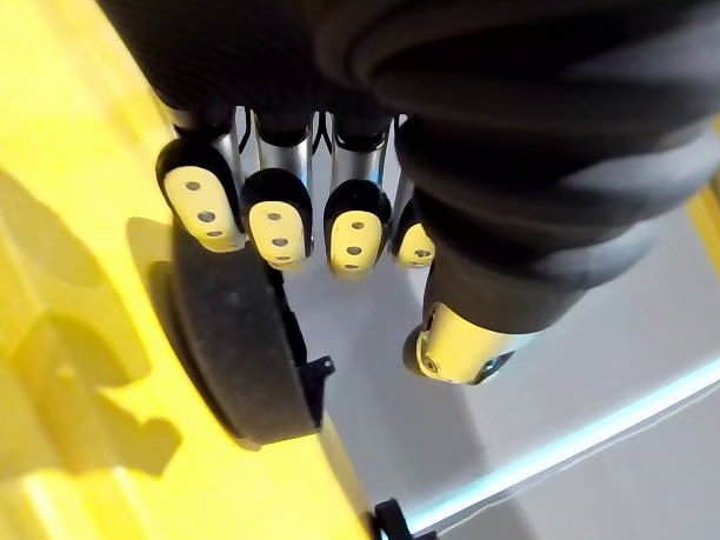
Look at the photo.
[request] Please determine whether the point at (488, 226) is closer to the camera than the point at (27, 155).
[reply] yep
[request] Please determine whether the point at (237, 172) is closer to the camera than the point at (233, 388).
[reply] yep
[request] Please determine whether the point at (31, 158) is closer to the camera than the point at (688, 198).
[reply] nope
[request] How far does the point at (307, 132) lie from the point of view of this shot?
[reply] around 4.1 in
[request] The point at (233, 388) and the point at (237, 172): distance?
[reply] around 3.6 in
